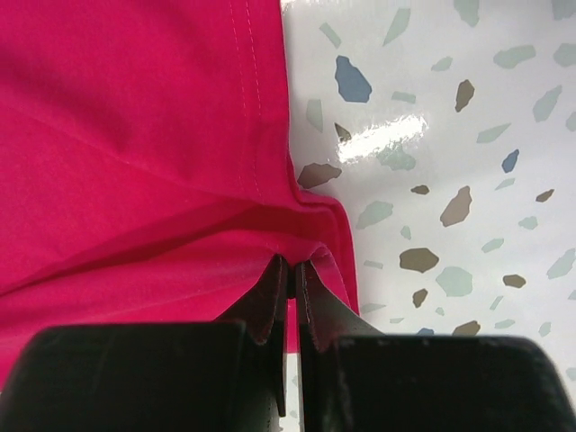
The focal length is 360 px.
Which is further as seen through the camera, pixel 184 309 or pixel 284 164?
pixel 184 309

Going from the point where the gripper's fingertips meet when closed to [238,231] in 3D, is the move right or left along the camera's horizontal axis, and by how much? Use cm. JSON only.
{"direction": "left", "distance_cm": 2.6}

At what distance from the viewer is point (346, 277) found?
0.625ft

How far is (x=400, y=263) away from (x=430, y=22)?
11.4 cm

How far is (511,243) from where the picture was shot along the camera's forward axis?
18.5cm

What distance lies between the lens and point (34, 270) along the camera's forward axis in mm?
189

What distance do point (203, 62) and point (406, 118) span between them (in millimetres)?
90

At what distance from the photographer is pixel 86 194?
0.563 ft

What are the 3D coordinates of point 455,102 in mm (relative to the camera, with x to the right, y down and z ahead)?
(70, -52, 153)

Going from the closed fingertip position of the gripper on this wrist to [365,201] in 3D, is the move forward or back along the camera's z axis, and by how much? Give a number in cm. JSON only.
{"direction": "forward", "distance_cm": 2.6}

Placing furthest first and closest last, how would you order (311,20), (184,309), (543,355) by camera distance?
(184,309)
(311,20)
(543,355)

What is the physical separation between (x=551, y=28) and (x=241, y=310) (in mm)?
161

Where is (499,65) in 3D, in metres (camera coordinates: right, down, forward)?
(0.085, -0.065, 0.146)

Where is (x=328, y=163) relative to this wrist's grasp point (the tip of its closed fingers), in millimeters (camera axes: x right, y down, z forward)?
(17, -45, 17)

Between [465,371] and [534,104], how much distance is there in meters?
0.165

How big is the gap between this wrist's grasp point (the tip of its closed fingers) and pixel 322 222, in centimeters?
3.4

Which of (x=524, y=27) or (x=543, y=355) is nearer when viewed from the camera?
(x=543, y=355)

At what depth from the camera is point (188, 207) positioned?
17.4cm

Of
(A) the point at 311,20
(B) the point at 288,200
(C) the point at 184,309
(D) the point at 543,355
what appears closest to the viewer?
(D) the point at 543,355

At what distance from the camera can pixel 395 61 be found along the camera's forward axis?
0.480ft

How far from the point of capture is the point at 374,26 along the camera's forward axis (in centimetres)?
14.0

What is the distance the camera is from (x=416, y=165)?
0.167m

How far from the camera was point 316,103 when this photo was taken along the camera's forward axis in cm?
15.4

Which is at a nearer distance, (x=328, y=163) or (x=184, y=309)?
(x=328, y=163)

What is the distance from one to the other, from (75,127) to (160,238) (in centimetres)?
6.3

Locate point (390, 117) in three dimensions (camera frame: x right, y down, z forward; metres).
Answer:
(0.042, -0.046, 0.157)

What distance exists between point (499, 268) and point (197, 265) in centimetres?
16.2
